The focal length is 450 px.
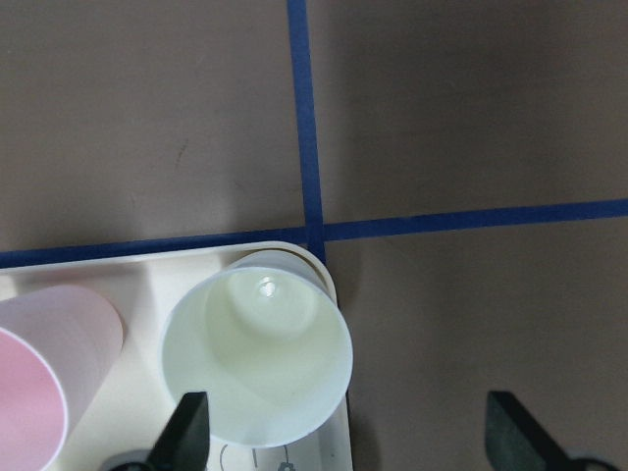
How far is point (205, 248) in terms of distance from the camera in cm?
25.4

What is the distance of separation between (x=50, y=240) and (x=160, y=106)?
3.88 inches

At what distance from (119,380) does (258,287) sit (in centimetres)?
10.2

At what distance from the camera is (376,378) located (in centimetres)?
27.4

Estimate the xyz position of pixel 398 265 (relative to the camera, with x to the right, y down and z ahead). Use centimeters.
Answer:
(4.7, 1.6, 26.1)

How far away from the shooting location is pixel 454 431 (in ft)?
0.92

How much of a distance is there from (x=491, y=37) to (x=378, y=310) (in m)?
0.16

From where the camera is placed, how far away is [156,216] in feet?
0.83

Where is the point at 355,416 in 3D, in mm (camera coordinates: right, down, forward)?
(24, 109, 278)

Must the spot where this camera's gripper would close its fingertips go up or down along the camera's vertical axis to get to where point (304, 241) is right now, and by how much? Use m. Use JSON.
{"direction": "up", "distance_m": 0.055}

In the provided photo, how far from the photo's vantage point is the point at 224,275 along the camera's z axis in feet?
0.60

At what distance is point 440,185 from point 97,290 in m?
0.20

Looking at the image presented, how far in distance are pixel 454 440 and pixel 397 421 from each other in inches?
1.50

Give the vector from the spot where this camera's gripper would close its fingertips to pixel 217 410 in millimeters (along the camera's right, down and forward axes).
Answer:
(-57, 21, 46)

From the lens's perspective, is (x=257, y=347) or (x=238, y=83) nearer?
(x=238, y=83)

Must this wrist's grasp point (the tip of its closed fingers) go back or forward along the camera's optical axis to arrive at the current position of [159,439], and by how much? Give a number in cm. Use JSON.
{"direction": "back", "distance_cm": 4.5}

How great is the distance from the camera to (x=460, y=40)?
0.24 m

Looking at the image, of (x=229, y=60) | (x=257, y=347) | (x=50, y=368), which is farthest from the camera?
(x=257, y=347)

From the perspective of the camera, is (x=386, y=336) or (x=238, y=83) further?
(x=386, y=336)

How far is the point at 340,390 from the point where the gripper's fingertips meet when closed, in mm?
28

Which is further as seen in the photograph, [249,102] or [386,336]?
[386,336]

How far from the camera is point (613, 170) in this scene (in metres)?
0.25

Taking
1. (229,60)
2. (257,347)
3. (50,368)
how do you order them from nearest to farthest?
1. (50,368)
2. (229,60)
3. (257,347)

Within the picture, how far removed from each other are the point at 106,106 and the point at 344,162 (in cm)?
13.1

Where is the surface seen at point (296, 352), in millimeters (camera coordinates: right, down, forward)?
(-11, 65, 256)

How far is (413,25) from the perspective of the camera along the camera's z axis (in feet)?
0.78

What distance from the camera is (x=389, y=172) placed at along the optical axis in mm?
252
